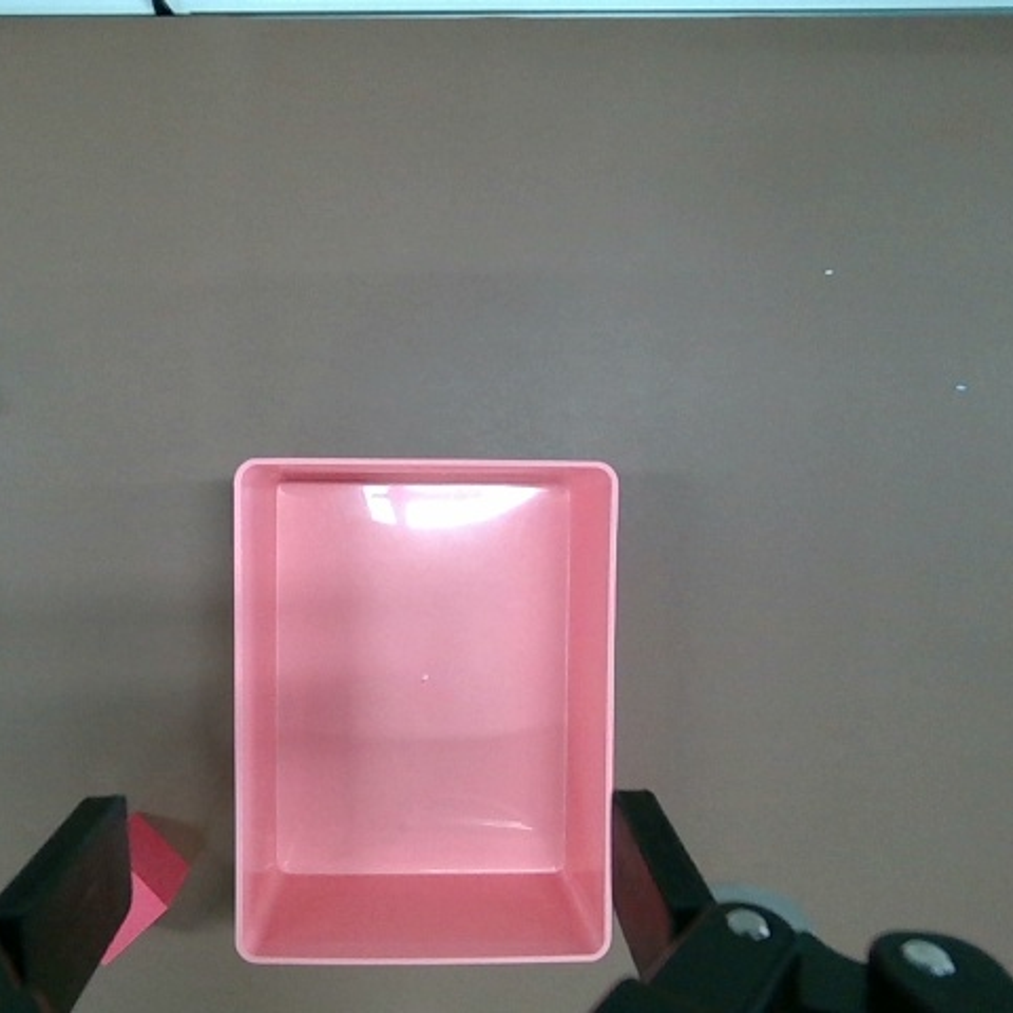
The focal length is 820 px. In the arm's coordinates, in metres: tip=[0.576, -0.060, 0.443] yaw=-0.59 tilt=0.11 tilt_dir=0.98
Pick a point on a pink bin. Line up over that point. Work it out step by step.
Pink bin: pixel (427, 600)
Spot straight below the gripper: (405, 585)
Offset right in the image ≈ 0.016 m
Offset up in the image ≈ -0.011 m
Image right, in the arm's axes = (cos(yaw), sin(yaw)) = (cos(-0.59), sin(-0.59)) = (0.831, -0.556)
Image up, in the arm's axes = (-sin(yaw), cos(yaw)) = (0.556, 0.831)
Move = offset right × image right + offset up × image up = 0.016 × (0.831, -0.556) + (-0.011) × (0.556, 0.831) = (0.007, -0.018) m
Target = tip + move = (0.576, -0.060) + (0.007, -0.018) = (0.583, -0.078) m
Length of the move = √(0.007² + (-0.018)²) = 0.019 m
Lined up already (within 0.02 m)? 0.019 < 0.02, so yes
